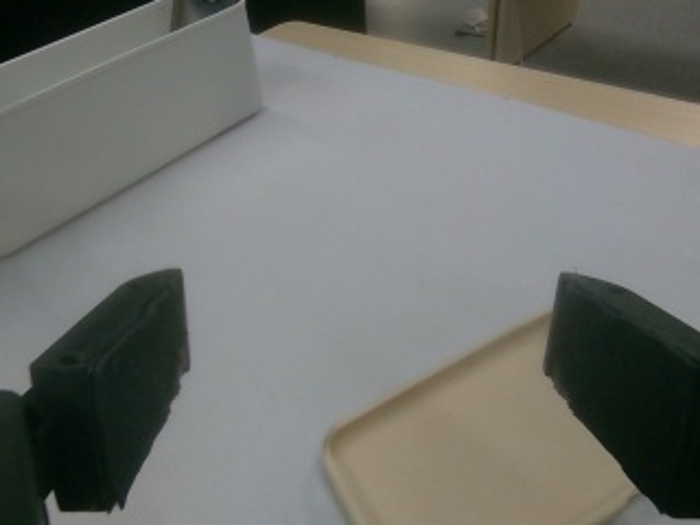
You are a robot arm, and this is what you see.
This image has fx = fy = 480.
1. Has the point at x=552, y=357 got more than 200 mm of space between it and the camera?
no
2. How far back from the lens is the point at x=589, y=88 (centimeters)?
approx. 43.4 cm
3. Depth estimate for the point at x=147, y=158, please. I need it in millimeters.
approx. 371 mm
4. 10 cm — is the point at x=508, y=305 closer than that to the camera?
no
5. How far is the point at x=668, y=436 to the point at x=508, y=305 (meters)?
approx. 0.185 m
